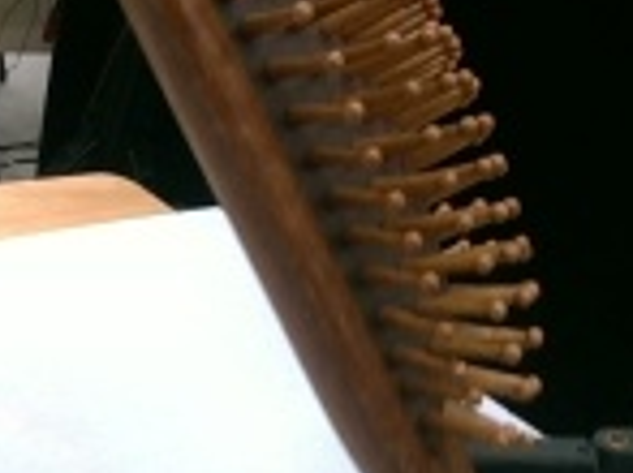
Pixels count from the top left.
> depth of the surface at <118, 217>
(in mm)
roughly 641 millimetres
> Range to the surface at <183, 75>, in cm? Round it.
roughly 13 centimetres
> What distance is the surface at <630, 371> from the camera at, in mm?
roughly 1265 millimetres
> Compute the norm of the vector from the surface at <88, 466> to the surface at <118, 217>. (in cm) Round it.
roughly 28 centimetres
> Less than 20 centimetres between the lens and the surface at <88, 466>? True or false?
false
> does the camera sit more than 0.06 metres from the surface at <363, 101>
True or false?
true
